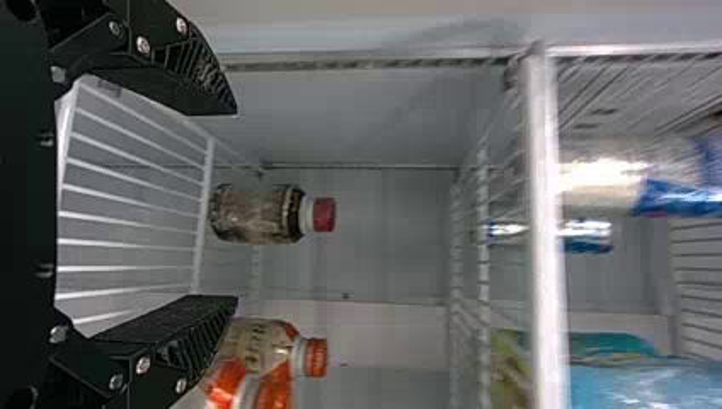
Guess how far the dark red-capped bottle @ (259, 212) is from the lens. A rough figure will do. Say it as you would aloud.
Thirty-seven centimetres
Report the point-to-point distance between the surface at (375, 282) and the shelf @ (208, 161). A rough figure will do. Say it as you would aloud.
Twenty-eight centimetres
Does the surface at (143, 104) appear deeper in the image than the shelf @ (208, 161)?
No
